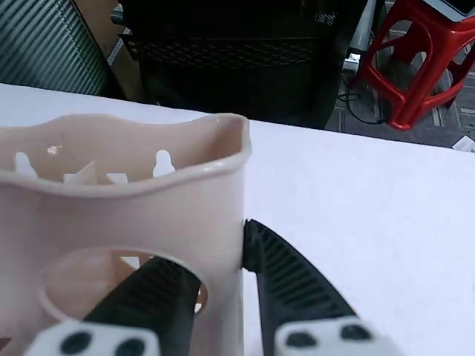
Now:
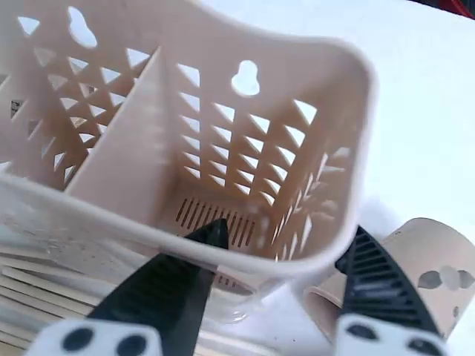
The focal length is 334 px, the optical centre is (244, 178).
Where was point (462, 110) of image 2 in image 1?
[364, 213]
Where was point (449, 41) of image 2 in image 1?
[345, 159]
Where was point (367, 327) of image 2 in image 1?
on the gripper
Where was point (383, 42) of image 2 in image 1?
[295, 169]
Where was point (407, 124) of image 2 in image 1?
[324, 232]
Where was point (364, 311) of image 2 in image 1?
on the gripper
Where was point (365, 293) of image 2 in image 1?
on the gripper
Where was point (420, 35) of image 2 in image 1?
[322, 158]
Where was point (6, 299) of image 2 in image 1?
out of view
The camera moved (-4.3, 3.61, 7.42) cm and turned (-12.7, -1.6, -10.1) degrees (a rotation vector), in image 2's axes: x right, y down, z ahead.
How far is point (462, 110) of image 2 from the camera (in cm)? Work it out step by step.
Same point in image 1: (364, 213)
Lens distortion: small
Without the rotation = (364, 213) rotated by (12.7, 1.6, 10.1) degrees = (372, 161)
Parallax in x = 372 - 462 = -90 px
Pixels from centre = 372 - 244 = 128 px
Depth = (focal length * move right - pixels from centre * move ahead) / parallax = (334 * (-4.3) - 128 * 7.42) / (-90) = (-1436.2 - 949.76) / (-90) = -2385.96 / (-90) = 26.5 cm
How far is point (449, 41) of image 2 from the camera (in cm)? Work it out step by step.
Same point in image 1: (345, 159)
Lens distortion: small
Without the rotation = (345, 159) rotated by (12.7, 1.6, 10.1) degrees = (367, 102)
Parallax in x = 367 - 449 = -82 px
Pixels from centre = 367 - 244 = 123 px
Depth = (focal length * move right - pixels from centre * move ahead) / parallax = (334 * (-4.3) - 123 * 7.42) / (-82) = (-1436.2 - 912.66) / (-82) = -2348.86 / (-82) = 28.6 cm
